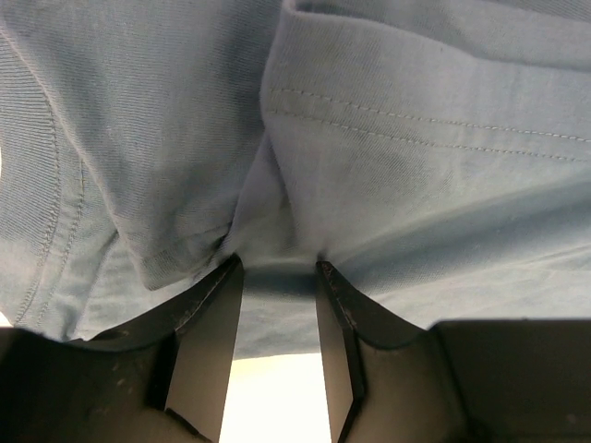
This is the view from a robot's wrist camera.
From the camera's viewpoint, the closer of the spot at [518, 17] and the spot at [372, 338] is the spot at [372, 338].
For the spot at [128, 251] versus the spot at [145, 162], closer to the camera is the spot at [145, 162].
Measured in 3D, the distance from the spot at [518, 17] to the spot at [375, 178] is 0.06 meters.
